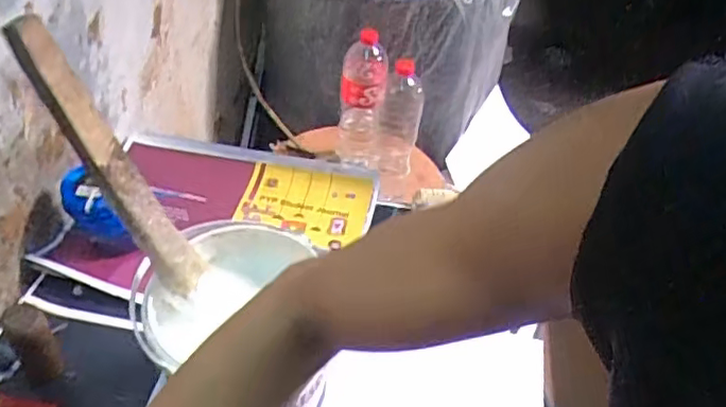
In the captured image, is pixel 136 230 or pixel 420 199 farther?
pixel 420 199

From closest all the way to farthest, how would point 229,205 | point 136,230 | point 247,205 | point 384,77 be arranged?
point 136,230 → point 247,205 → point 229,205 → point 384,77

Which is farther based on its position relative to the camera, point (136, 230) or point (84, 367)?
point (84, 367)

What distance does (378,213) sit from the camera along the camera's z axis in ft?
3.132

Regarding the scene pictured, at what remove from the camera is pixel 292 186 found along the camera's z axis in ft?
3.083

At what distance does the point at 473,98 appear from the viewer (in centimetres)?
186.5

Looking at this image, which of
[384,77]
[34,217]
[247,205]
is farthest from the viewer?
[384,77]

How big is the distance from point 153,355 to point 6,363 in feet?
0.936

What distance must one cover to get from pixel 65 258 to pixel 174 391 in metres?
0.498

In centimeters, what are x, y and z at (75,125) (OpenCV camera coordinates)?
(-21.4, -5.8, 47.1)

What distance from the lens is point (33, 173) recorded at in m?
0.787

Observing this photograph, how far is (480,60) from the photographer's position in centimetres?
184.8

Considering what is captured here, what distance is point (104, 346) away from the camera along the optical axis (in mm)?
758

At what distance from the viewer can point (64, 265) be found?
0.798 meters

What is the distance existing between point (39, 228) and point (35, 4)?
0.895 ft

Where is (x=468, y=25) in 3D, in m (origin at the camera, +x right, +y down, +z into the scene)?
(0.290, -0.489, 1.738)

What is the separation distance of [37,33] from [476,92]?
1.544 meters

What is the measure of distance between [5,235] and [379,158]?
0.719 m

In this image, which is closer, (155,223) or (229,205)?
(155,223)

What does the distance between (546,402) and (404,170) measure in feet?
1.945

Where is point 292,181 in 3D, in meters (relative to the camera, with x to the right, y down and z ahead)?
(-0.105, -0.032, 0.941)

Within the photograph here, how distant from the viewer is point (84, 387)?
713mm

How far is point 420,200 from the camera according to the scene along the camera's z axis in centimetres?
95.4
